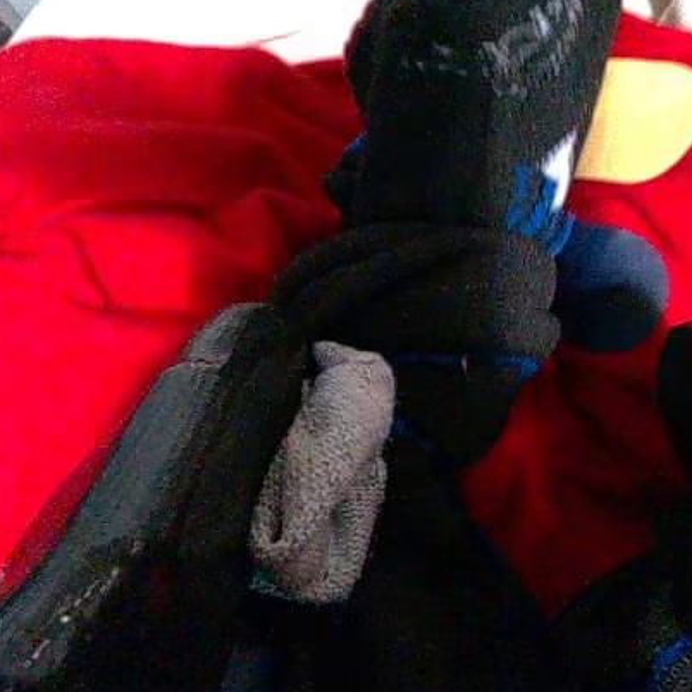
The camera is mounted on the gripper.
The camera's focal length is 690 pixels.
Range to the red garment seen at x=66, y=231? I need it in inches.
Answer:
That's 4.6 in.
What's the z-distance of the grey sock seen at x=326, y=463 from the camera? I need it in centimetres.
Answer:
The grey sock seen at x=326, y=463 sits about 8.4 cm away.
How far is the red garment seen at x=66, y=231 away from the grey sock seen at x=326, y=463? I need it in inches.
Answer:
2.6 in or so.
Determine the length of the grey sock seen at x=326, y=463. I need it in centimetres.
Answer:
I'd guess 3.4 cm.
